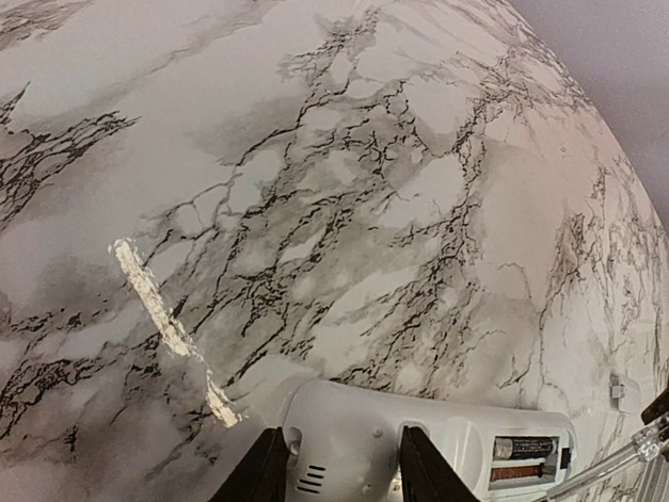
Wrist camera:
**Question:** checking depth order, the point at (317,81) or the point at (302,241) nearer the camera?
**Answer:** point at (302,241)

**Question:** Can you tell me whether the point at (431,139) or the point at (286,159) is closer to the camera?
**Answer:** point at (286,159)

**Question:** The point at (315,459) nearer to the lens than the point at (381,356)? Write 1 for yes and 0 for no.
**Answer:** 1

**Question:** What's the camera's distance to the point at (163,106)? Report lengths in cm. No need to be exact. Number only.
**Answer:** 13

